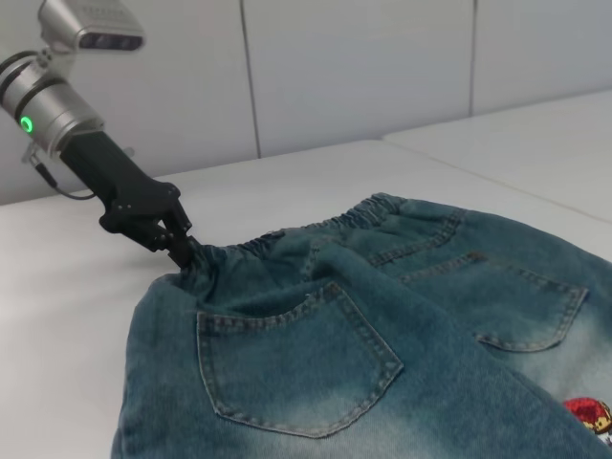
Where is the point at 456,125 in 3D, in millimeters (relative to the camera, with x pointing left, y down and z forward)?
(-243, -177, 980)

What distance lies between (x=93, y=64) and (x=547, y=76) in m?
0.773

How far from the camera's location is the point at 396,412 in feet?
1.116

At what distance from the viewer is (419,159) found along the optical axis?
2.689ft

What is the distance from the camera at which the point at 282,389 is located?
1.215 ft

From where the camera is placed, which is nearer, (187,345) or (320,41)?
(187,345)

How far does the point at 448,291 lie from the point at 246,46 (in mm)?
537

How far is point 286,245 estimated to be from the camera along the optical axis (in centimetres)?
52.8

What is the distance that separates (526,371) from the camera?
14.32 inches

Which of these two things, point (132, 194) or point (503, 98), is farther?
point (503, 98)

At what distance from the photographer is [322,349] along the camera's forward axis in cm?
40.3

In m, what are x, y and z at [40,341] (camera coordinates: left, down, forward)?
(0.210, 0.086, 0.453)

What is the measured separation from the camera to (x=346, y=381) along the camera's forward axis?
14.58 inches

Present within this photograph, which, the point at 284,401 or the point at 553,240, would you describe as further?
the point at 553,240

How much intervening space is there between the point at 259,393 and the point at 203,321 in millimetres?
96

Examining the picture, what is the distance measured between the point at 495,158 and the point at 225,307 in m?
0.485

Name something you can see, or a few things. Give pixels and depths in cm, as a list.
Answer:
- pale panelled wall (354,67): 91.6 cm

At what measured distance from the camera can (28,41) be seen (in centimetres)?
73.7
